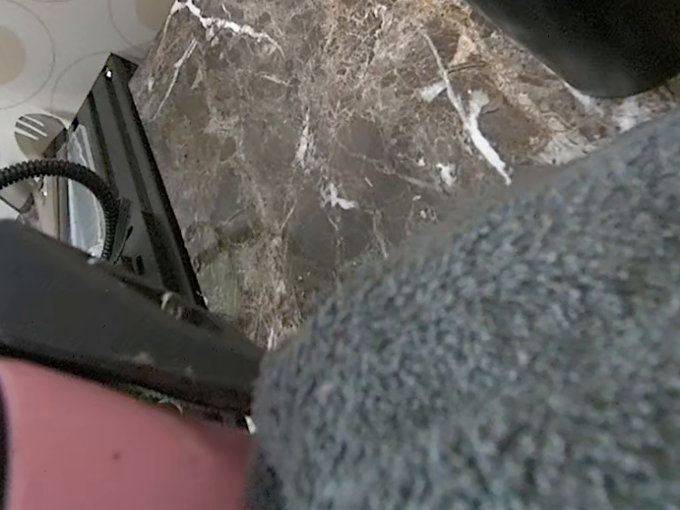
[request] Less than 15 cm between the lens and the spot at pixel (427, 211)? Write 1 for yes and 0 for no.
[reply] 0
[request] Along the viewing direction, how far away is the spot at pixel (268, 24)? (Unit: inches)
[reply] 16.8 in
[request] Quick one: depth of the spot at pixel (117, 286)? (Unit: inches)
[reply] 4.7 in
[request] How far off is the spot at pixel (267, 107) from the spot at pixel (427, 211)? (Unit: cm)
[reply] 15.5 cm
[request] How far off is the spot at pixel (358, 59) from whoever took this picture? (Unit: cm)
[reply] 34.9 cm
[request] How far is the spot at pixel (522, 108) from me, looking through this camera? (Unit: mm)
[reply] 266 mm
